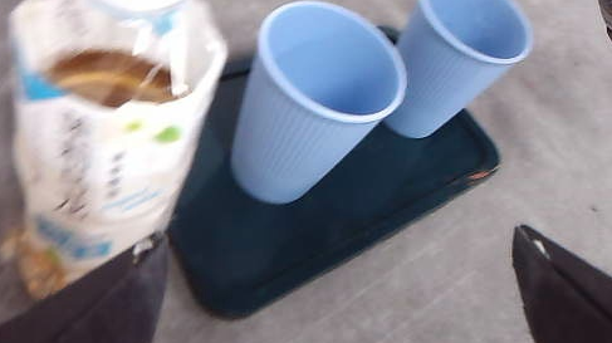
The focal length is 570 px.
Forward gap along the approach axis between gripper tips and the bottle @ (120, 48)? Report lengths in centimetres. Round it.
6

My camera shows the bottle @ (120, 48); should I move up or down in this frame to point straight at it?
up

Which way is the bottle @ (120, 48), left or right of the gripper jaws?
left

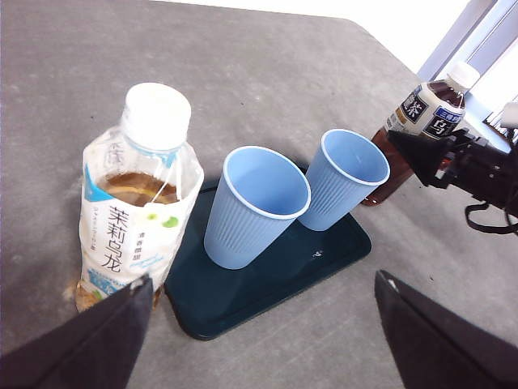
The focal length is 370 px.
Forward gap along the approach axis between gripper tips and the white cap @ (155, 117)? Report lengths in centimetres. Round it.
7

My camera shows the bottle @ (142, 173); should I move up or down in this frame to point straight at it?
up

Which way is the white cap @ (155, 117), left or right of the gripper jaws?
left

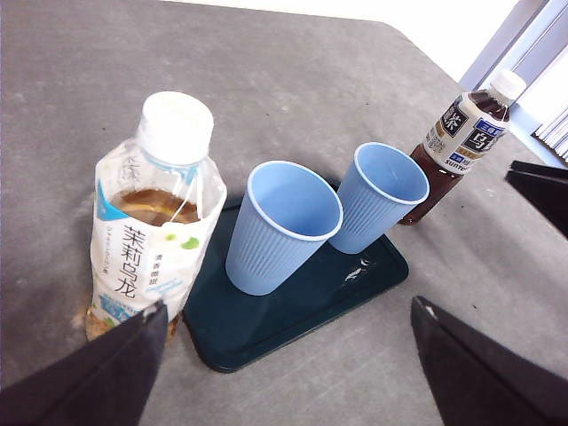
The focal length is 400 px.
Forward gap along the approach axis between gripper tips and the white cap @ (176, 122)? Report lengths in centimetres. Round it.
7

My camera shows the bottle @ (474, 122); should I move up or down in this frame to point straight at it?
up

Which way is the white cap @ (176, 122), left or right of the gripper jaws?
left

